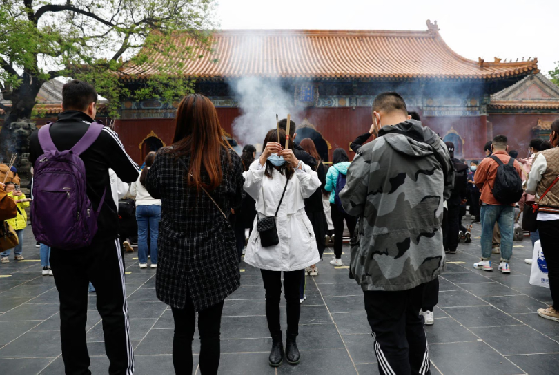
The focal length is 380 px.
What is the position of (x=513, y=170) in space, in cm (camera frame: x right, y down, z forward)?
(299, -23, 491)

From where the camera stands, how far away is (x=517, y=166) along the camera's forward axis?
5.29 m

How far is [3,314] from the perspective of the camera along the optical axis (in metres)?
3.95

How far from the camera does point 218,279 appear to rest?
80.4 inches

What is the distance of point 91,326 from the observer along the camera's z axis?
3523 mm

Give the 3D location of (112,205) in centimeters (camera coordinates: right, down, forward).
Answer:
(-100, 11, 229)

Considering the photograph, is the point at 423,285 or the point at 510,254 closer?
the point at 423,285

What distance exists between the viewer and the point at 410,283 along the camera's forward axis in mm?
1861

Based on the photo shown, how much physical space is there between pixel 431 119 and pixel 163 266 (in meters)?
14.4

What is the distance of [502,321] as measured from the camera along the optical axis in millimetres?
3523

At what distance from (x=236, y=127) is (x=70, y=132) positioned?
12060mm

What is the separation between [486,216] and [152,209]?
464 cm

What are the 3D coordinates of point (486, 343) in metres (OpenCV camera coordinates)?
(1.65, 1.24, 3.06)

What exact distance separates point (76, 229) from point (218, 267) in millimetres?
775

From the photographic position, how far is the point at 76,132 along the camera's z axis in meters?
2.16

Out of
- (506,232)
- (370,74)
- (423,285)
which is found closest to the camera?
(423,285)

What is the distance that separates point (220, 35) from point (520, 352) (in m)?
17.1

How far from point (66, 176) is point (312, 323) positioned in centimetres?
244

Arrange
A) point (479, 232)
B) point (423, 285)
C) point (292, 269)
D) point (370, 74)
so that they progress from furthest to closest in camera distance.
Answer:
1. point (370, 74)
2. point (479, 232)
3. point (292, 269)
4. point (423, 285)

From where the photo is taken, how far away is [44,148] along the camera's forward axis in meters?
2.12

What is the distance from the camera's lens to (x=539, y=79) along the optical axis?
1911cm

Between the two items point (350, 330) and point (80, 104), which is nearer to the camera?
point (80, 104)

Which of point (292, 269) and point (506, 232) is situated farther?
point (506, 232)
